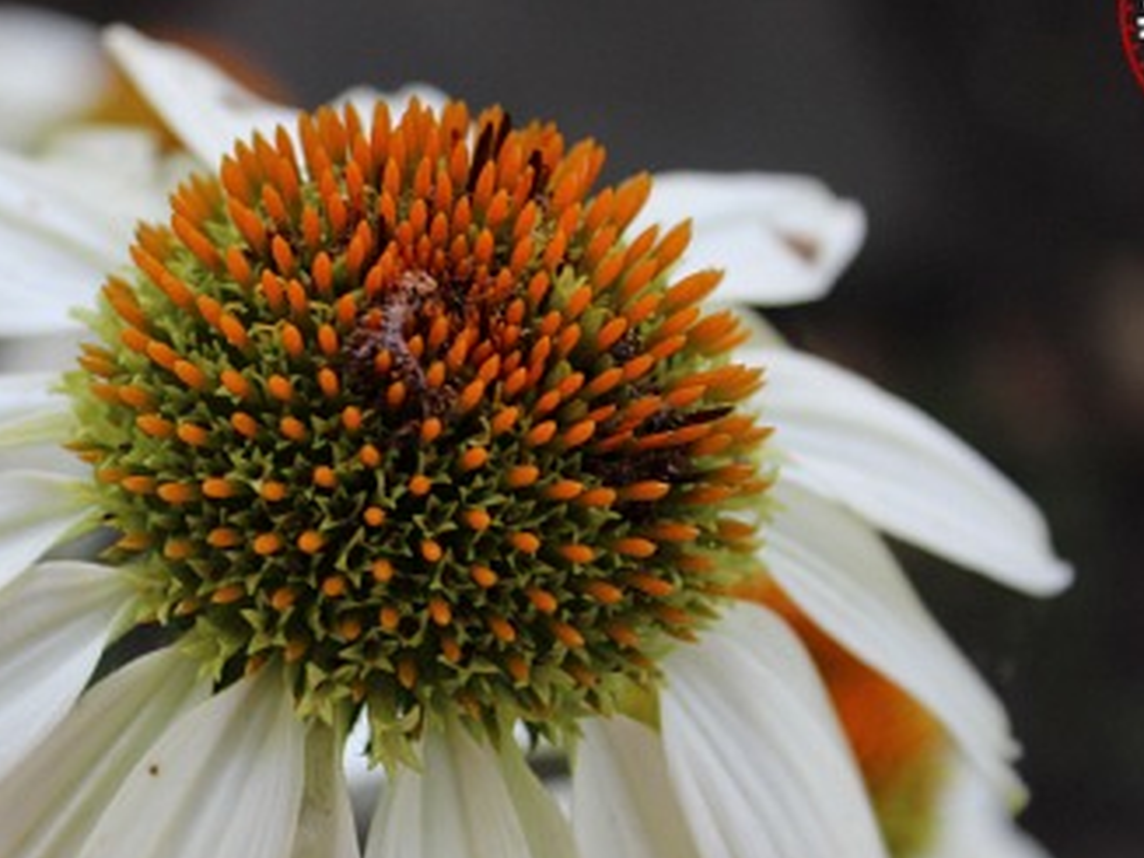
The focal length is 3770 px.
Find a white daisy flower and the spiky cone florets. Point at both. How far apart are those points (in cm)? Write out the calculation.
White daisy flower: pixel (306, 590), depth ≈ 18.1 cm
Spiky cone florets: pixel (425, 425), depth ≈ 17.8 cm
Difference across the image ≈ 0.9 cm
Depth difference = 18.1 − 17.8 = 0.3 cm
Straight-line distance = √(difference across the image² + depth difference²) = √(0.9² + 0.3²) = 0.9 cm
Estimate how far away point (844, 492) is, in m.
0.190
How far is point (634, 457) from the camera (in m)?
0.181
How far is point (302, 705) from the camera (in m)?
0.180
